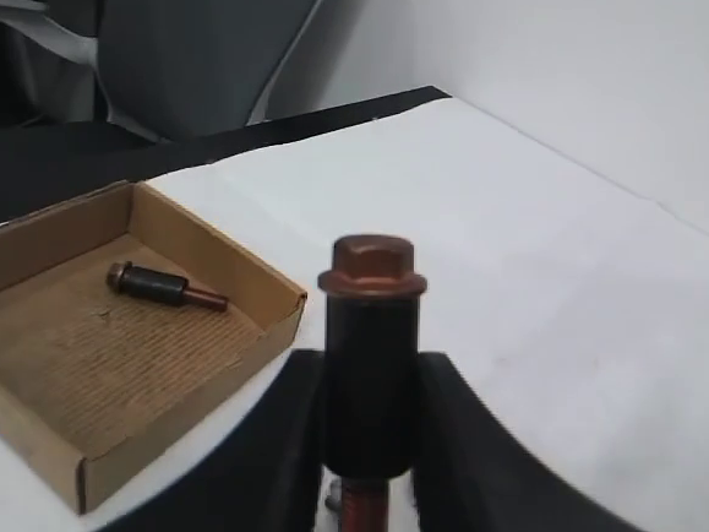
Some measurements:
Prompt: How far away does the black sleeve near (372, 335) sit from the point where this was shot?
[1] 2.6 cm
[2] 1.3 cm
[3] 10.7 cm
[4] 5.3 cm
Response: [3]

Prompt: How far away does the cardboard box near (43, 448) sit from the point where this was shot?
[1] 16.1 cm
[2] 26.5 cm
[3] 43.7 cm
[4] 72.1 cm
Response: [2]

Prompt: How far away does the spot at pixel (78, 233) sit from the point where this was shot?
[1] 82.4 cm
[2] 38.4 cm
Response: [2]

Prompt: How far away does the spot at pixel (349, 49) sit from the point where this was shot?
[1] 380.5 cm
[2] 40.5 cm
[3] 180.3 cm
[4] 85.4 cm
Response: [4]

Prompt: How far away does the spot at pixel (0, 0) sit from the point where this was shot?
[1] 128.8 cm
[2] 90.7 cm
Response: [2]

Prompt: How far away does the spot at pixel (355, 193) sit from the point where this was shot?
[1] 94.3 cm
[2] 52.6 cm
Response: [2]

